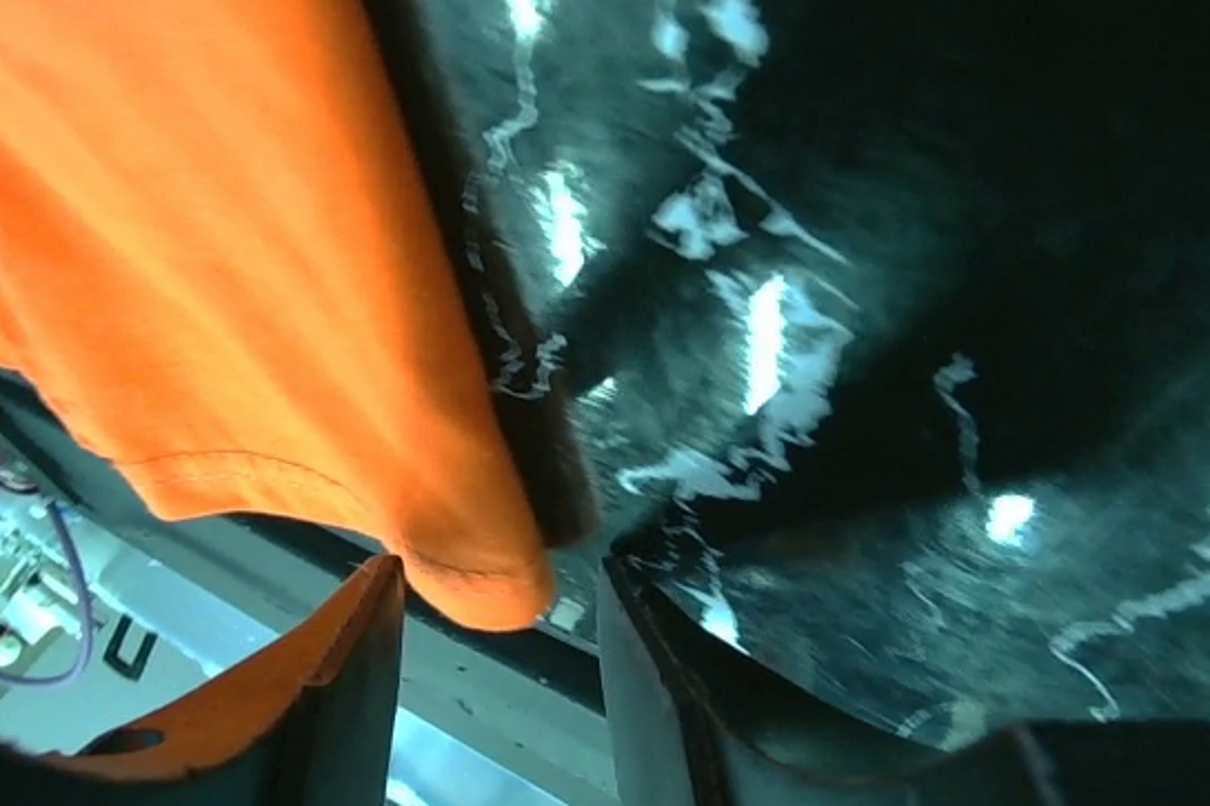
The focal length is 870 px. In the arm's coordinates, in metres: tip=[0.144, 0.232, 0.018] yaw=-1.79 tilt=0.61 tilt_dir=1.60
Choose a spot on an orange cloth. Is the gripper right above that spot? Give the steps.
Orange cloth: pixel (103, 149)
Where the gripper would land: (498, 573)
Gap right in the image ~ -0.065 m
Gap up in the image ~ 0.058 m
Image right, in the arm's axes = (cos(yaw), sin(yaw)) = (cos(-1.79), sin(-1.79)) = (-0.217, -0.976)
Image up, in the arm's axes = (-sin(yaw), cos(yaw)) = (0.976, -0.217)
Move = gap right * image right + gap up * image up = -0.065 * (-0.217, -0.976) + 0.058 * (0.976, -0.217) = (0.071, 0.051) m
New position = tip + move = (0.144, 0.232) + (0.071, 0.051) = (0.215, 0.283) m
Length of the move = sqrt(0.071**2 + 0.051**2) = 0.087 m
Lined up (within 0.02 m)? 0.087 >= 0.02, so no
